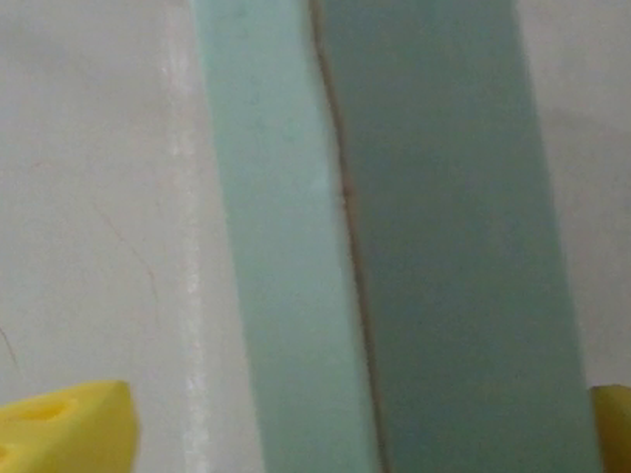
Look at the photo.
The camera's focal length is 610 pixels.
### Give the depth of the spot at x=630, y=369 relative to the camera. I need it in inches. Tell me briefly.
Estimated at 7.2in.

### What's the camera depth reading for the spot at x=306, y=11? I need it in inches. Tell me briefly.
2.7in, roughly.

### Is the spot at x=200, y=278 more remote from the camera than the spot at x=613, y=149? True or false?
true

### I'm wondering how far the spot at x=306, y=11 is from the spot at x=613, y=149. I need it in inches. Tell me briefly.
5.8in

### Need depth of the spot at x=70, y=269 from the camera. I need it in inches. Answer in a sentence.
Its depth is about 9.1in.

### How far into the scene is the spot at x=577, y=300, counting from the camera? I need it in inches. Tell me briefly.
Estimated at 7.3in.

### Estimate how far from the lens the spot at x=588, y=37 is. I need it in inches. Tell me briefly.
Roughly 7.2in.

### If you measured straight from the spot at x=70, y=269 to the spot at x=200, y=278 with a ruler, what would you get? I need it in inches. Tell me briefly.
Straight line: 2.1in.

